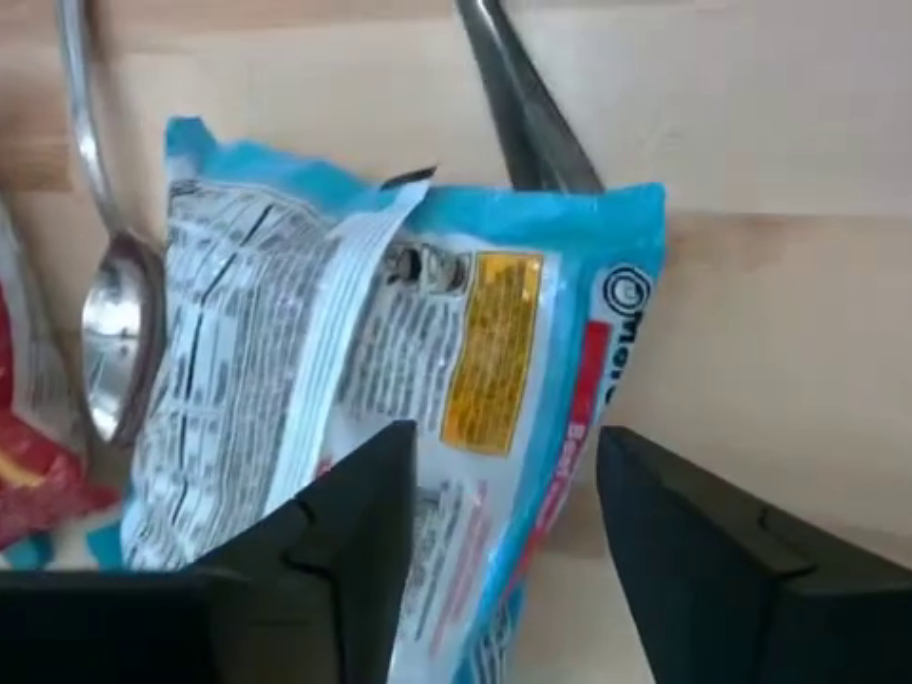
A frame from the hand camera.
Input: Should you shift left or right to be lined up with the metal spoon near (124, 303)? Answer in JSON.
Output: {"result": "left"}
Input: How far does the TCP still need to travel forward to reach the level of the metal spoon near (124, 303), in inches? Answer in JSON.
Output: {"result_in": 3.1}
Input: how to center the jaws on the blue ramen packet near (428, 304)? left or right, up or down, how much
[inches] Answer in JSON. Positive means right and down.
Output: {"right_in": -0.6, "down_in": -0.7}
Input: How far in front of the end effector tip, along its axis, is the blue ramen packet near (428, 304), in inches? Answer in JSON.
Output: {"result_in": 1.0}
